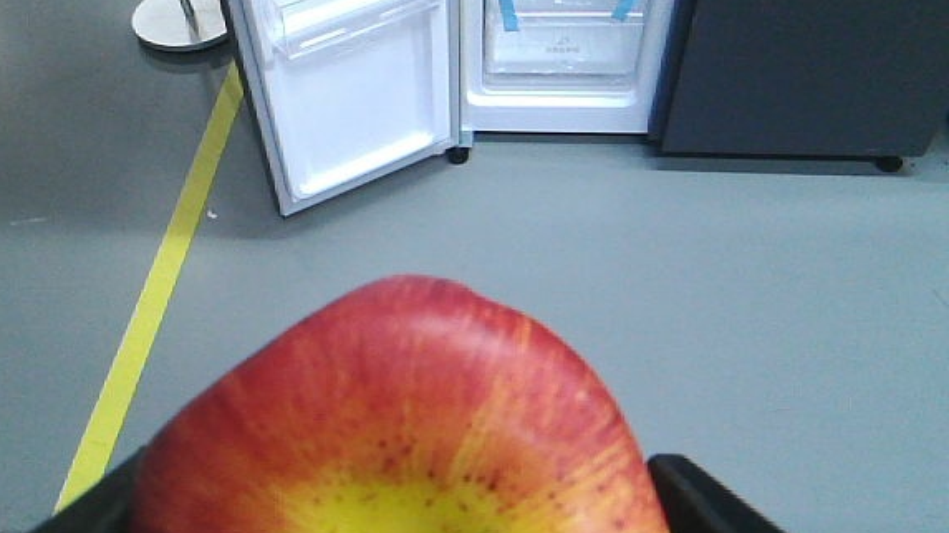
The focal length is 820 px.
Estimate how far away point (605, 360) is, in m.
1.324
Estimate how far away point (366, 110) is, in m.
1.425
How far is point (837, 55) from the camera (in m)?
1.364
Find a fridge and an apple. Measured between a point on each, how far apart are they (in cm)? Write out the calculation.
Fridge: at (388, 45), depth ≈ 134.4 cm
Apple: at (398, 525), depth ≈ 9.6 cm
Difference across the image ≈ 45.6 cm
Depth difference = 134.4 − 9.6 = 124.8 cm
Distance = √(difference across the image² + depth difference²) = √(45.6² + 124.8²) = 132.9 cm
